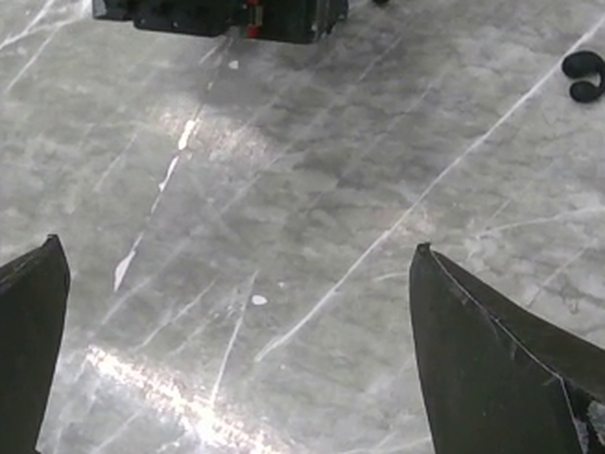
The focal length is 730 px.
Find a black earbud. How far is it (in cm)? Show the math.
Position in the image: (585, 63)
Endpoints: (579, 52), (597, 101)
Apparent span = √((597 − 579)² + (101 − 52)²) = 52 px
True span ≈ 2.7 cm
Distance from the camera = focal length × true span / apparent span = 730 × 2.7 / 52 = 37.9 cm
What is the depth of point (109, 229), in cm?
44.1
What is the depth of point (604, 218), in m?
0.356
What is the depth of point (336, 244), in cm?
39.4
